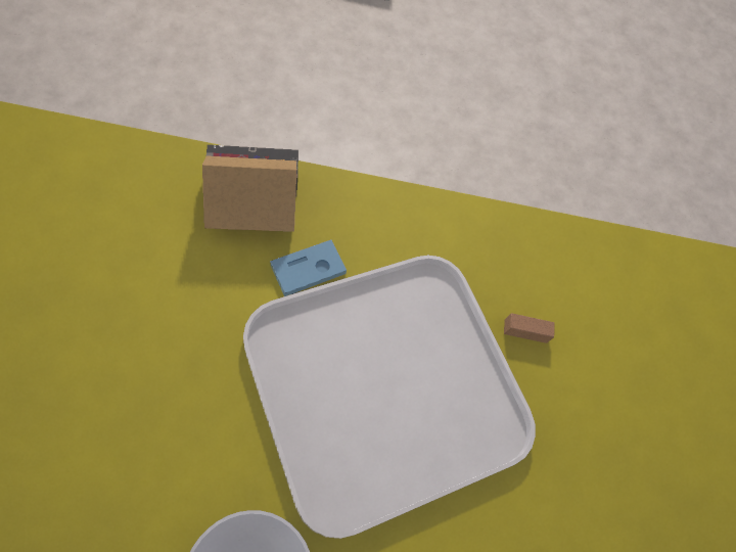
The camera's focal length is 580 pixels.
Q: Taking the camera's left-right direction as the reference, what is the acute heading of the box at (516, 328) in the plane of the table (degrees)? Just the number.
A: 9
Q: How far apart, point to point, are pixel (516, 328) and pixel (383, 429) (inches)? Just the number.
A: 7.7
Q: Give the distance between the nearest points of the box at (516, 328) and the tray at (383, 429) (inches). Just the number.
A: 0.8
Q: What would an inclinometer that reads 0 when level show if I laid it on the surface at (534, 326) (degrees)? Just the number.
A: 1
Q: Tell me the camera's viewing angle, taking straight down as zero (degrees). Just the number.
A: 27
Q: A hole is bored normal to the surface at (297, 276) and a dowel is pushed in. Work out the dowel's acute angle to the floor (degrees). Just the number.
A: 90
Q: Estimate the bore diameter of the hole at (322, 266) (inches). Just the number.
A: 0.7
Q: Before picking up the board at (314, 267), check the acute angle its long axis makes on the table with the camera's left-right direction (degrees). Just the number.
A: 26
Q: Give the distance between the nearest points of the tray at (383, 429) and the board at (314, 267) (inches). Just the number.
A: 0.3
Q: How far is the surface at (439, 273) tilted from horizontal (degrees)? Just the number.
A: 1
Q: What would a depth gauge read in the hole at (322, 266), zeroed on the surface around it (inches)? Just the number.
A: 0.2
